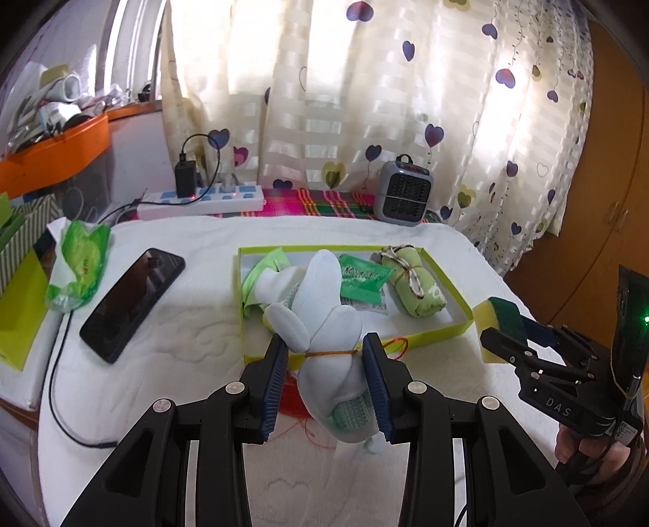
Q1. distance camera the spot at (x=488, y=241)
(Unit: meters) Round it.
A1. 0.90 meters.

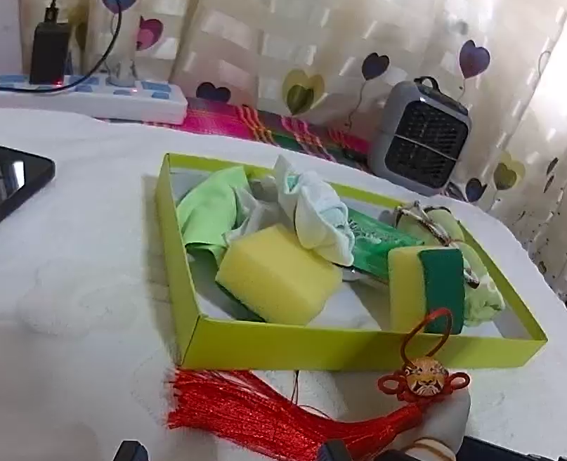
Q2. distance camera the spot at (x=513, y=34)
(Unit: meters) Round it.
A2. 0.57 meters.

